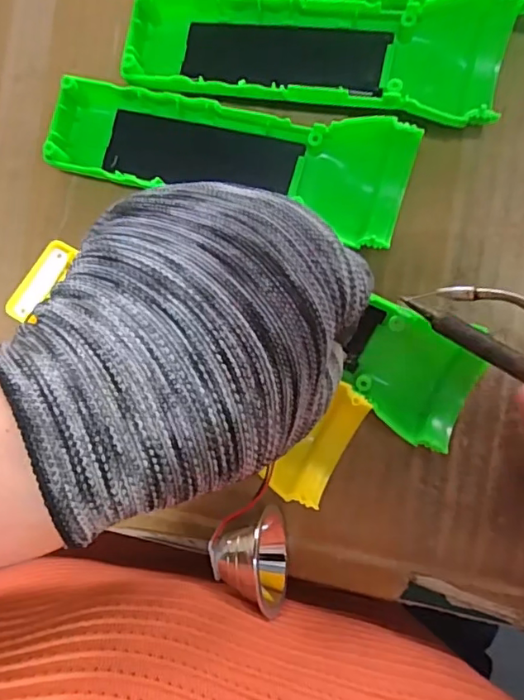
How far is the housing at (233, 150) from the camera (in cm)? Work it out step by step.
Edge pixels: (56, 97), (405, 191)
Real span ≈ 16.4 cm
Apparent span = √((405 − 56)² + (191 − 97)²) = 361 px
Focal length ≈ 530 px
Depth = focal length × real span / apparent span = 530 × 16.4 / 361 = 24.1 cm
